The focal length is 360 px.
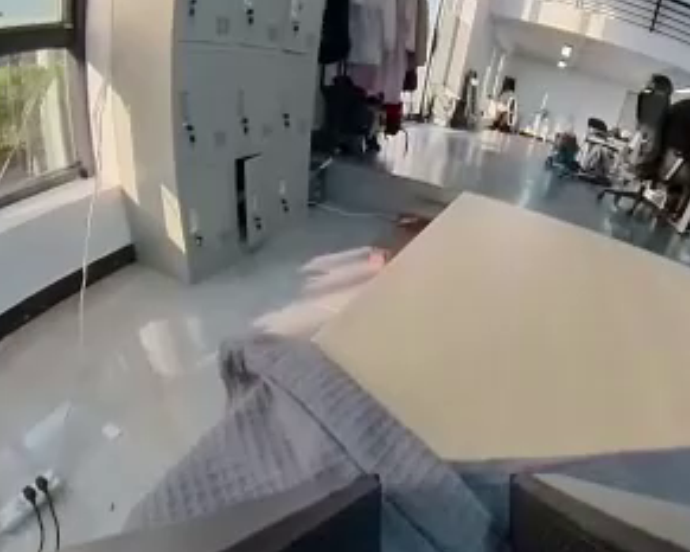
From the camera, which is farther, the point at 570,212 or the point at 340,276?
the point at 570,212

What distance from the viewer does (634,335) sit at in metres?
0.190

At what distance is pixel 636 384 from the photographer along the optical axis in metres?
0.149

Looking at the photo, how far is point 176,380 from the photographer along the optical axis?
1164 millimetres

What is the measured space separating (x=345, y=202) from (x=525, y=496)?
2.565 metres

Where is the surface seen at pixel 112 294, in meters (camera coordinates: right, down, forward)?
(-1.039, 0.068, 1.542)

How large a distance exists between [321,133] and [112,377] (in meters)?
2.144

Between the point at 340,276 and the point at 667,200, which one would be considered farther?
the point at 667,200

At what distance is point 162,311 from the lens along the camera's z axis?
4.795ft

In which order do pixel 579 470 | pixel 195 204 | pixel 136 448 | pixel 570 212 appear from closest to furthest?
pixel 579 470 < pixel 136 448 < pixel 195 204 < pixel 570 212

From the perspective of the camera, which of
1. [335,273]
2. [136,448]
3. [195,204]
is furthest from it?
[335,273]

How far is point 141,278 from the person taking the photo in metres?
1.663

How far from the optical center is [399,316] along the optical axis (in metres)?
0.197

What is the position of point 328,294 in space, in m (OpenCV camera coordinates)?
(-0.075, 0.083, 1.607)

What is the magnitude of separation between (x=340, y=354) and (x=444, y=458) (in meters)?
0.071

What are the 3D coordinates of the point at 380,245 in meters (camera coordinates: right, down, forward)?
(0.199, -0.179, 2.056)

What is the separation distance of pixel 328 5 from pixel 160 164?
1.573 meters

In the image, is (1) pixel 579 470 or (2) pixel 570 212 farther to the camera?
(2) pixel 570 212

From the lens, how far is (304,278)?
171.7cm

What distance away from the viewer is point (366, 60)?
7.677 ft

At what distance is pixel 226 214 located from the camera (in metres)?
1.651

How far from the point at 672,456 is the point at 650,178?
332.6 cm

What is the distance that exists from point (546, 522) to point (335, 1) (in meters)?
2.718
